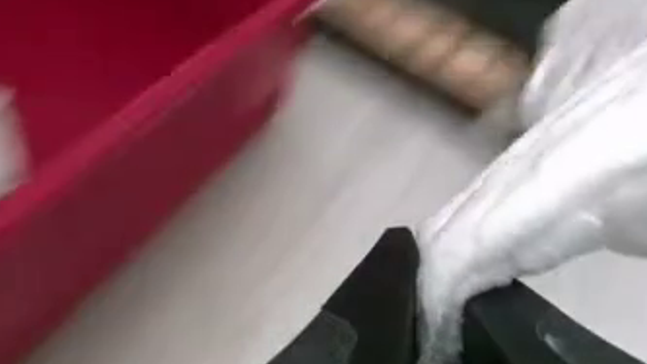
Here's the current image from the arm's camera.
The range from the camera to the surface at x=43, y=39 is 0.756 metres.
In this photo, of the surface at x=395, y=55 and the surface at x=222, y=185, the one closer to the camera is the surface at x=222, y=185.
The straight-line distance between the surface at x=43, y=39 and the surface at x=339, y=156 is 0.376 metres.
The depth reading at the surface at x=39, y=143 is 0.672 metres.
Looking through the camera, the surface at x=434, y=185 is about 0.766 metres away.
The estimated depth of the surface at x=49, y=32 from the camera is 0.764 metres.
